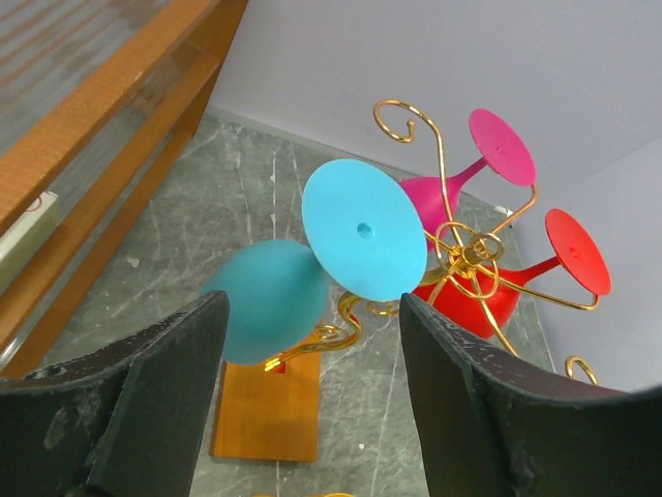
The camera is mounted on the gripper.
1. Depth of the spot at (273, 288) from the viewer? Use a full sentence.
From where the picture was taken, the spot at (273, 288) is about 240 mm away.
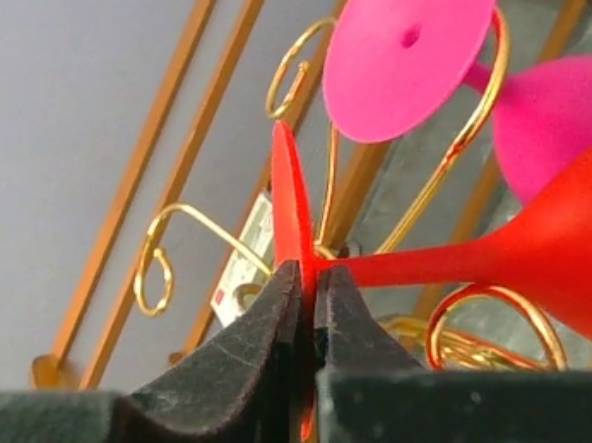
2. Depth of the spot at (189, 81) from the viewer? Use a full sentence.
From where the picture was taken, the spot at (189, 81) is about 519 mm away.
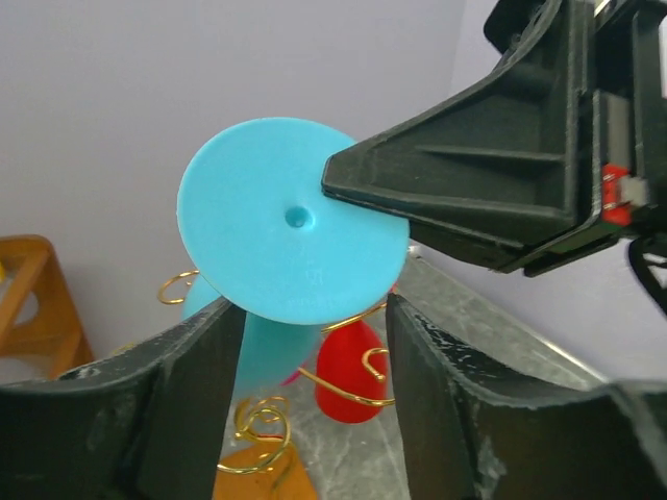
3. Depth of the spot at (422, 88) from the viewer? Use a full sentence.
From where the picture was taken, the spot at (422, 88) is about 845 mm away.
